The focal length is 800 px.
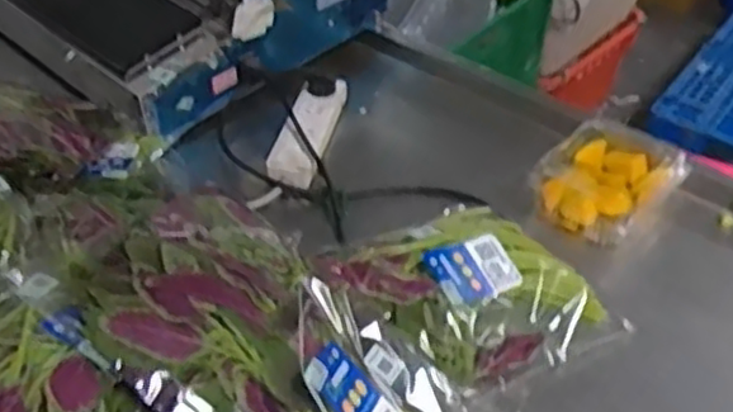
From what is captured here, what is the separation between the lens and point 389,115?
1149mm

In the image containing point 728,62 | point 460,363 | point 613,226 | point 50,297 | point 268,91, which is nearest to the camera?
point 50,297

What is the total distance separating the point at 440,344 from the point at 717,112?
1878mm

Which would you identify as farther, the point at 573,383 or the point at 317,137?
the point at 317,137

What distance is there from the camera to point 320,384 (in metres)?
0.609

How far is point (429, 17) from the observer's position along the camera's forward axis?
1.759 m

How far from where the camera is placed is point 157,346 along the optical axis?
0.560 metres

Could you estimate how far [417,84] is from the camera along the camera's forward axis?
1275 mm

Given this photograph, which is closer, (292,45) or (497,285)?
(497,285)

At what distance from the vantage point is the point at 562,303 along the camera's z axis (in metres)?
0.789

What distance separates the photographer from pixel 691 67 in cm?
248.4

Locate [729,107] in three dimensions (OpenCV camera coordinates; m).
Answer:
(1.035, -0.282, 2.321)

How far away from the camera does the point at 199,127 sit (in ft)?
3.273

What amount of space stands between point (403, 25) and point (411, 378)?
1210 mm

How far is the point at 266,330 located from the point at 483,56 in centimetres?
129.6

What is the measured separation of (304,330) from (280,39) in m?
0.527

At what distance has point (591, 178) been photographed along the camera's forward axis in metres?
0.962

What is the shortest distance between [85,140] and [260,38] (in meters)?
0.288

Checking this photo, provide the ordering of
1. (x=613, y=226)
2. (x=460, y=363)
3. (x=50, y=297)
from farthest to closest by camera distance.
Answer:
(x=613, y=226), (x=460, y=363), (x=50, y=297)

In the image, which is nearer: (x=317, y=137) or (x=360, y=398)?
(x=360, y=398)

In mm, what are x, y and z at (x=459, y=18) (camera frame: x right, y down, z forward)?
(203, -409, 1750)

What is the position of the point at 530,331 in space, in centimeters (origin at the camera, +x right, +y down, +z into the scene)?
(15.6, 11.9, 77.2)

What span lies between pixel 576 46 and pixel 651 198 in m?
1.305
